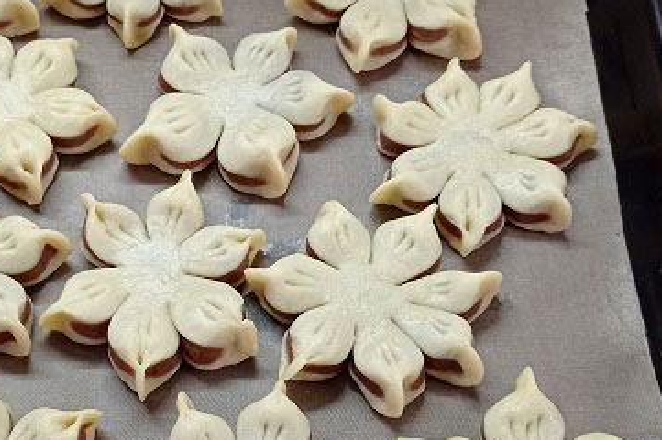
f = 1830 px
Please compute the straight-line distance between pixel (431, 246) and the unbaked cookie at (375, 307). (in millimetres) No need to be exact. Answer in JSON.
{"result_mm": 31}
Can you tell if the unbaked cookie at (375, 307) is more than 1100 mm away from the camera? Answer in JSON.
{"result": false}
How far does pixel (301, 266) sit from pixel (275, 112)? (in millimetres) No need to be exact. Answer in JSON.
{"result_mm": 73}
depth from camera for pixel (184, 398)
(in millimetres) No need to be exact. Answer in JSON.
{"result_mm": 596}
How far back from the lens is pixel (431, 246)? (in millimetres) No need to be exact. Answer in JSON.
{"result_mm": 628}
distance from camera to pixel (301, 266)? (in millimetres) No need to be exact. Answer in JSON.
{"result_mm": 624}
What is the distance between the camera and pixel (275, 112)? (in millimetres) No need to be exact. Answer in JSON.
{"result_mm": 670}
